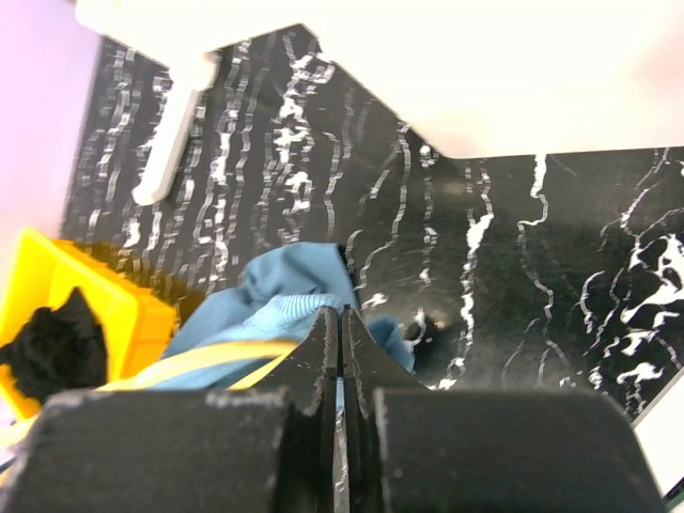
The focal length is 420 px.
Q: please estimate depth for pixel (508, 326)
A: 29.4 centimetres
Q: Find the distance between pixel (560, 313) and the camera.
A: 27.7 centimetres
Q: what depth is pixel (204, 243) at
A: 49.3 centimetres
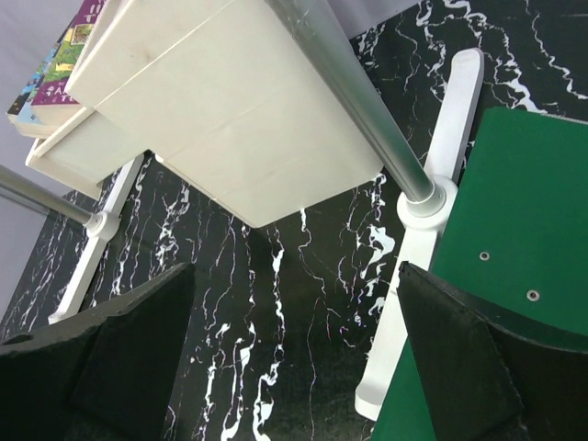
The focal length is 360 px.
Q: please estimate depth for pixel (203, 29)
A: 25.2 centimetres
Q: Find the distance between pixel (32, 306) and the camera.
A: 70.8 centimetres
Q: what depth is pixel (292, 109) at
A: 31.5 centimetres
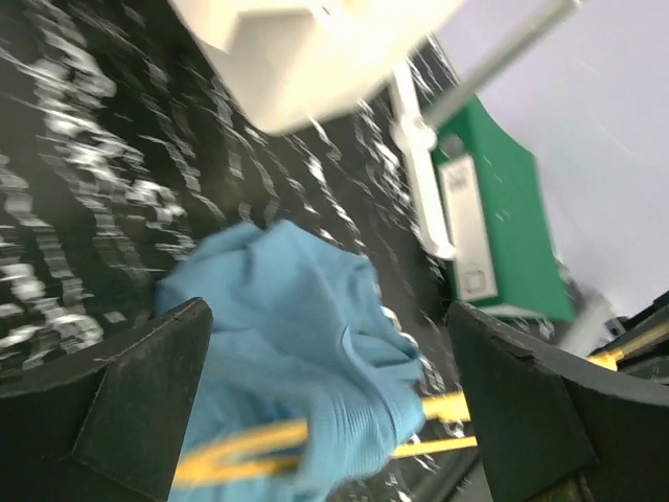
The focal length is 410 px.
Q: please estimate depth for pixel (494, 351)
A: 10.8 centimetres
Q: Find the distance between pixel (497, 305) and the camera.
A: 47.6 centimetres
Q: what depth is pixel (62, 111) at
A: 34.7 centimetres
